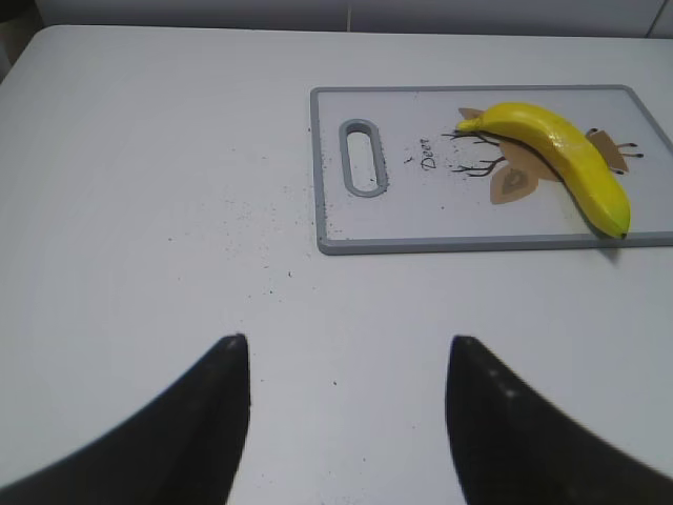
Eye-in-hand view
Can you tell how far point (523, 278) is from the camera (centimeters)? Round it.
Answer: 42 centimeters
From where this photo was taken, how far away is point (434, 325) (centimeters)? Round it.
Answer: 39 centimeters
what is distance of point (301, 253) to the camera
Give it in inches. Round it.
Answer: 17 inches
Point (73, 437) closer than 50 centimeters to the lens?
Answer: yep
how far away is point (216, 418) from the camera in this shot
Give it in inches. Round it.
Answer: 4 inches
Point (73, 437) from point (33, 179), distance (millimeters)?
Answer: 250 millimeters
